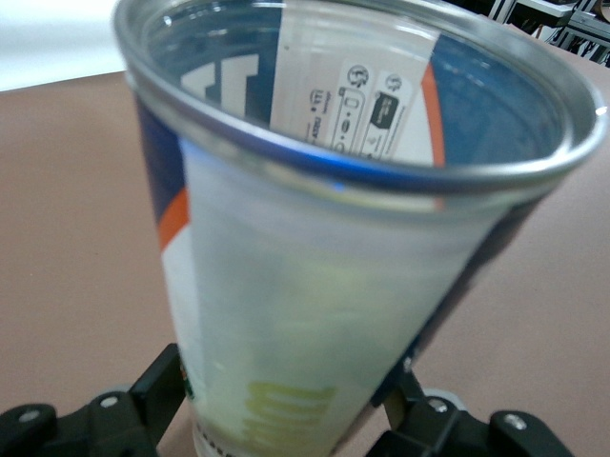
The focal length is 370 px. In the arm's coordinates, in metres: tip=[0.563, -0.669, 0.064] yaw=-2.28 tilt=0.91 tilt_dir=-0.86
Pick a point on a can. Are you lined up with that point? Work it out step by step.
Can: at (315, 239)
Spot straight below the gripper: (270, 422)
Error right in the image ≈ -0.007 m, ignoring height (the point only appears right of the landing spot because of the viewpoint)
Error up in the image ≈ -0.026 m, ignoring height (the point only appears above the landing spot because of the viewpoint)
Image right, in the arm's axes = (cos(yaw), sin(yaw)) = (cos(-2.28), sin(-2.28)) = (-0.651, -0.759)
Image up, in the arm's axes = (-sin(yaw), cos(yaw)) = (0.759, -0.651)
Move = error right · image right + error up · image up = -0.007 · (-0.651, -0.759) + (-0.026) · (0.759, -0.651) = (-0.015, 0.022) m
Target = tip + move = (0.563, -0.669) + (-0.015, 0.022) = (0.548, -0.647) m
Distance to move = √((-0.015)² + 0.022²) = 0.027 m
Lined up (within 0.02 m)? 0.027 ≥ 0.02, so no
